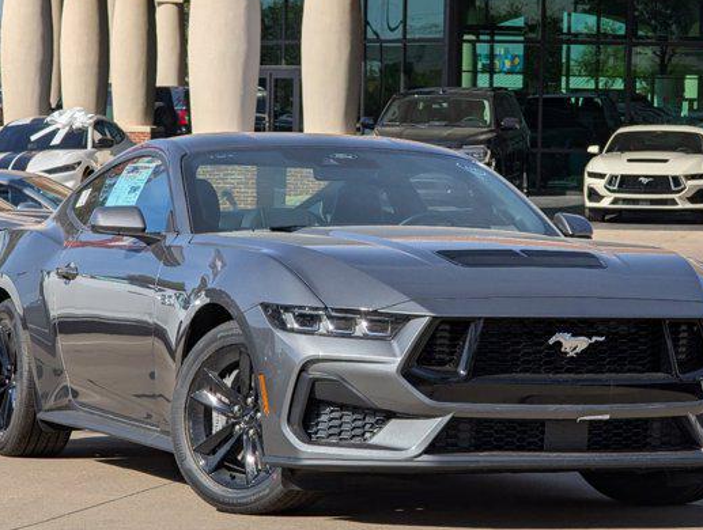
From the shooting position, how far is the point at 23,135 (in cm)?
3091

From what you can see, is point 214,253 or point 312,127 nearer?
point 214,253

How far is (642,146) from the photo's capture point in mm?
32327

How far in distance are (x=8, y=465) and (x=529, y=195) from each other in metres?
31.7

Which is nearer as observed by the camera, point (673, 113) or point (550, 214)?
point (550, 214)

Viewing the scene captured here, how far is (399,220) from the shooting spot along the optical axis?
802 cm

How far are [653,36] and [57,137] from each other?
15.2 meters

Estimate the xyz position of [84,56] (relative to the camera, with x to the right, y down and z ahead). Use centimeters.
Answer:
(-546, -428, 4132)

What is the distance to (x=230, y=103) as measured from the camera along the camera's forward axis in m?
29.8

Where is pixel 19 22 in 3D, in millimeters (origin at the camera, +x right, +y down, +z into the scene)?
(-6076, -4445, 36918)

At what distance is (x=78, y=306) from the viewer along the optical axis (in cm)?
831

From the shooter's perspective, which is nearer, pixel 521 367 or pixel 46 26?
pixel 521 367

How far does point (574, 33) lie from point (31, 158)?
51.9 feet

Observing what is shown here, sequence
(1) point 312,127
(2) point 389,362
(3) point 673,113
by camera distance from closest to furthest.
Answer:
(2) point 389,362
(1) point 312,127
(3) point 673,113

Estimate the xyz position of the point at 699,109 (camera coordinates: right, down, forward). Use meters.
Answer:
(7.03, -3.14, 40.61)

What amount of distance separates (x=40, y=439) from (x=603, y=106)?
33.3 metres

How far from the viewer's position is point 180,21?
56734 mm

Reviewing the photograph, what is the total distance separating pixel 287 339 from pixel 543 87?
117 ft

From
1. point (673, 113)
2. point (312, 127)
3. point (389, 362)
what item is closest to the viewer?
point (389, 362)

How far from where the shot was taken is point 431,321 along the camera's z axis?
6.63m

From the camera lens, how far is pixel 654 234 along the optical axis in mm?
28997

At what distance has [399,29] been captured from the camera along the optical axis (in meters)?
43.3

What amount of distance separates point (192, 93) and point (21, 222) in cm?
1584
